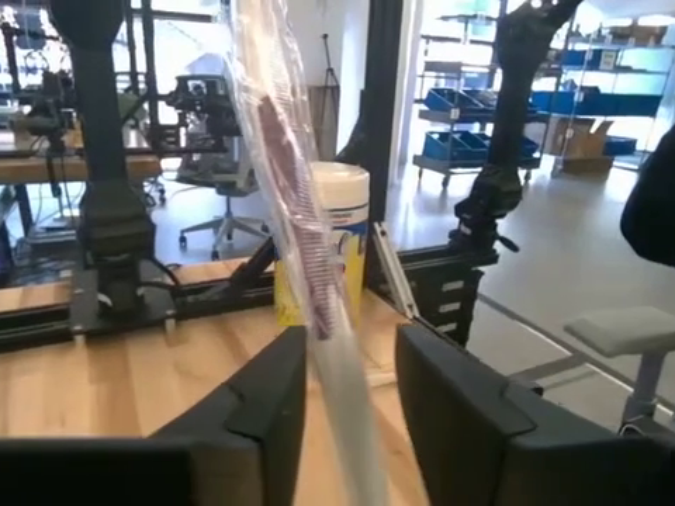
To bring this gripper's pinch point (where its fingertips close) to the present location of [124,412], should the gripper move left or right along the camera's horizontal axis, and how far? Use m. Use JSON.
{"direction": "left", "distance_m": 0.213}

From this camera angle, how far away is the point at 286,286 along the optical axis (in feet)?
1.743

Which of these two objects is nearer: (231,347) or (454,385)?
(454,385)

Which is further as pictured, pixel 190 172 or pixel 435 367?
pixel 190 172

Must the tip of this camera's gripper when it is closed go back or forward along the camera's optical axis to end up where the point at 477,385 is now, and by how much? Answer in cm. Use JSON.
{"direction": "back", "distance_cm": 3.5}

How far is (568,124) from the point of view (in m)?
5.615

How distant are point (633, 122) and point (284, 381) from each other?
6736 millimetres

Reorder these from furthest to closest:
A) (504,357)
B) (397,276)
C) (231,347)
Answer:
(504,357) > (397,276) > (231,347)

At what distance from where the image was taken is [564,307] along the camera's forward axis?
2.661 meters

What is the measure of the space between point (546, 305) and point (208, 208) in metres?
2.557

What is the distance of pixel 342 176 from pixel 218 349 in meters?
0.253

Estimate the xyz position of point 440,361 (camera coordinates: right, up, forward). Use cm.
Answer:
(1.9, -2.0, 8.4)

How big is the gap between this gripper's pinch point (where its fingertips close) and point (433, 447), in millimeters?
33

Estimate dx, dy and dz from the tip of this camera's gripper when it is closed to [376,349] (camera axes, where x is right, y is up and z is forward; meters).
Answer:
(0.043, -0.099, 0.455)

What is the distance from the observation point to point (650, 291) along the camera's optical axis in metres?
2.911

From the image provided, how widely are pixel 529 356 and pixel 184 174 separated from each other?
2.315 metres

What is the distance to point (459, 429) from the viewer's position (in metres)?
0.073

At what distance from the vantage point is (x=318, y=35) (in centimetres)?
478.4

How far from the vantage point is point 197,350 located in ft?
1.763

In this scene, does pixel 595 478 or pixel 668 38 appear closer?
pixel 595 478

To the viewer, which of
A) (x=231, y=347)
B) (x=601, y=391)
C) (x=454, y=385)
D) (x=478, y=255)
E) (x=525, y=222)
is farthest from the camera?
(x=525, y=222)

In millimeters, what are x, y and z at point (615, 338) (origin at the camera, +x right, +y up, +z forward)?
(449, -138, 755)

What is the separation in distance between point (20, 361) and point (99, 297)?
112mm

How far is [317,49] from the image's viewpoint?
4.831 m

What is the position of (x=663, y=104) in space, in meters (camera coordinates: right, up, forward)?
(3.713, 1.695, 5.371)

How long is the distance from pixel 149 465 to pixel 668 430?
897 millimetres

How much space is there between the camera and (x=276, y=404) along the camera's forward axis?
0.217 feet
